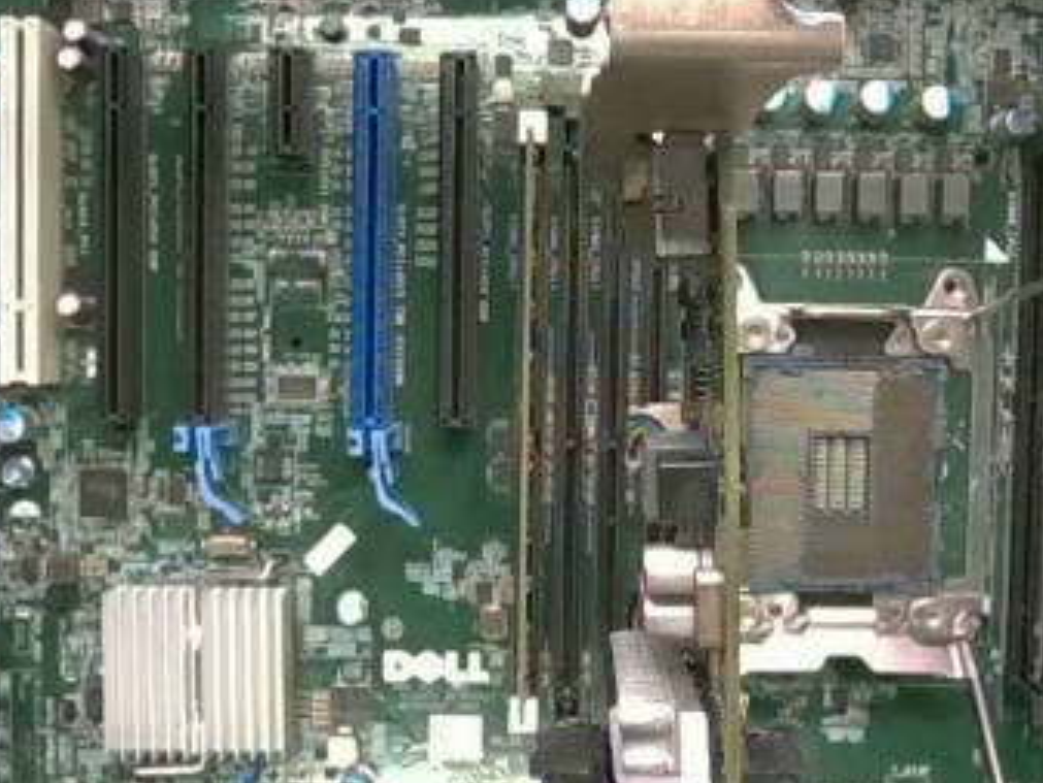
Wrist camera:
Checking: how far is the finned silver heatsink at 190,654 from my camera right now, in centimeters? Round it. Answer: 30 cm.
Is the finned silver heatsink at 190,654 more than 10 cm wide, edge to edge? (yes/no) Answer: No.
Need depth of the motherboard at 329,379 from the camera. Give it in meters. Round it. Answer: 0.30 m.
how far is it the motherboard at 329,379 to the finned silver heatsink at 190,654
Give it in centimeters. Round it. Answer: 7 cm.
